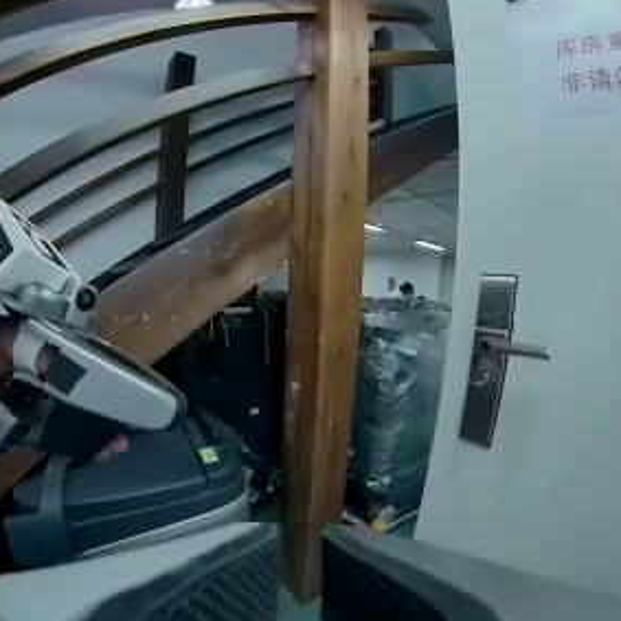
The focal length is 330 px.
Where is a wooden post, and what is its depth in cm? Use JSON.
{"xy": [330, 117], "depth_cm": 69.7}
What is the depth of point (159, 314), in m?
0.686
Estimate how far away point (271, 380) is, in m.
1.336
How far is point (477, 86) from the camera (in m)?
0.492
